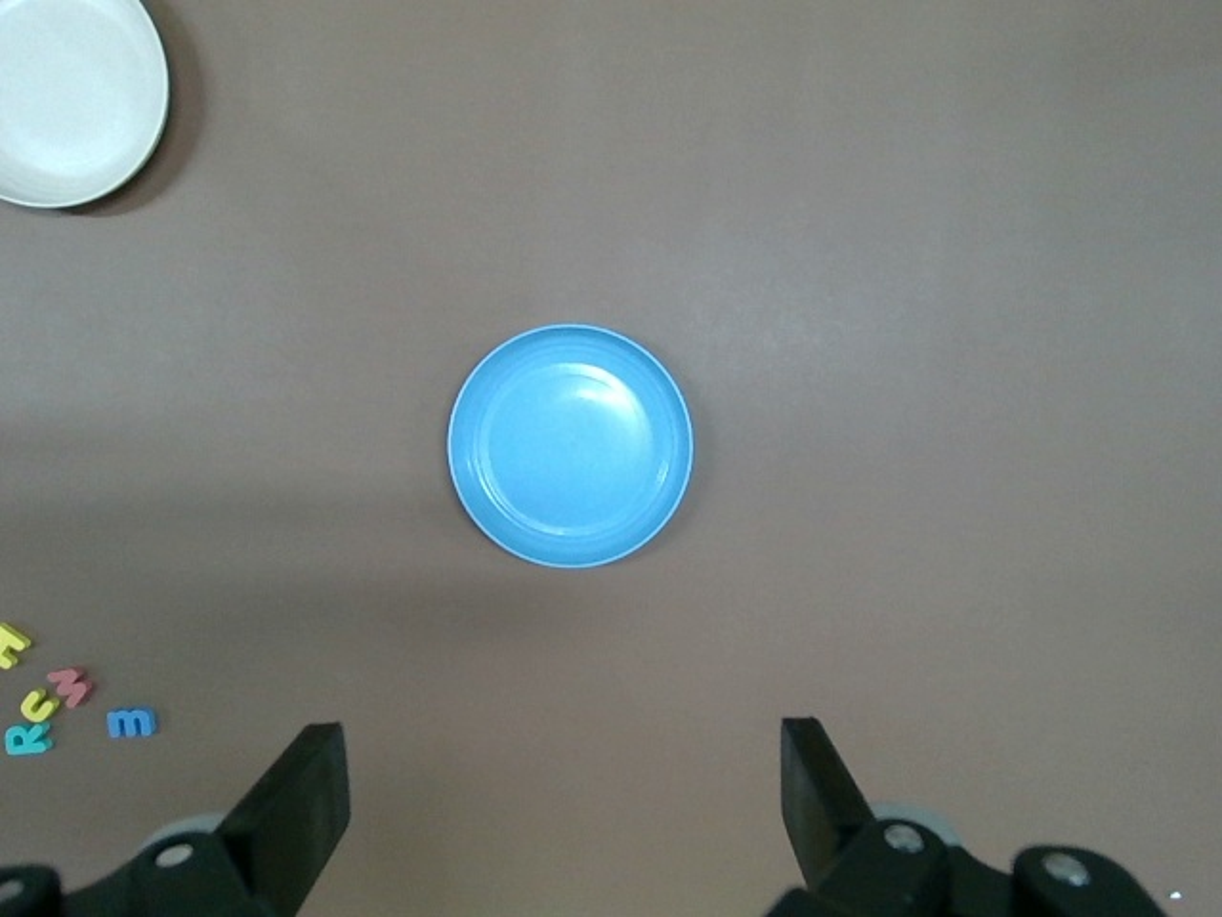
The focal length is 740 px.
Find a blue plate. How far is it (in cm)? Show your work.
Pixel: (569, 446)
Edge pixels: (447, 447), (694, 447)
Size in the image = 694 - 447 = 247 px
True size ≈ 19.9 cm
Depth = focal length × true size / size in the image = 740 × 19.9 / 247 = 59.6 cm
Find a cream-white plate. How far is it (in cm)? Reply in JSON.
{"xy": [77, 98], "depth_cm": 59.5}
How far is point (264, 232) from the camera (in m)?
0.607
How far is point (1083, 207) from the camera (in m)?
0.601
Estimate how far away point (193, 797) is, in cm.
65.2
